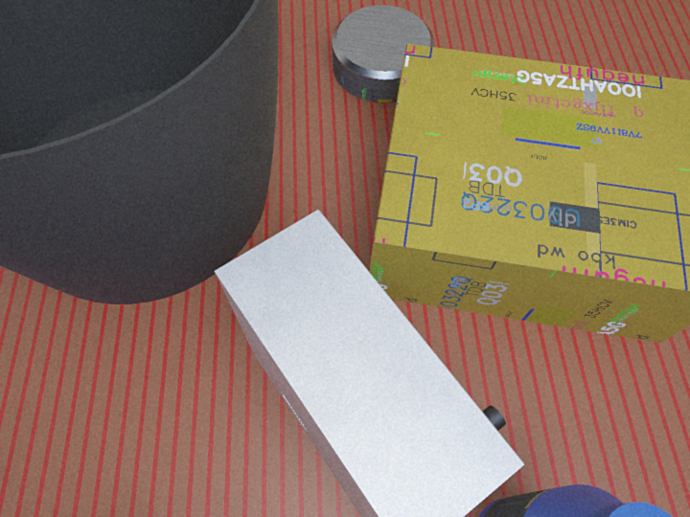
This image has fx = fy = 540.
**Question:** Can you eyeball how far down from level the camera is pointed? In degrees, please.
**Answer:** 63

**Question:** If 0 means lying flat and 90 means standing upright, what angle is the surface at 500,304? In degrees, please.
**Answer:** 90

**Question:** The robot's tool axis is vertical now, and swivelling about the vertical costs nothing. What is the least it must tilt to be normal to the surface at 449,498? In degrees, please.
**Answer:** 0

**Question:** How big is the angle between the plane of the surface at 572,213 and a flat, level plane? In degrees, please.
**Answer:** 0

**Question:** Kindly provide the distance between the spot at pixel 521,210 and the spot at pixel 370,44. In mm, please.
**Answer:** 208

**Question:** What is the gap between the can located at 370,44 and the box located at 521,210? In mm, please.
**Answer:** 15

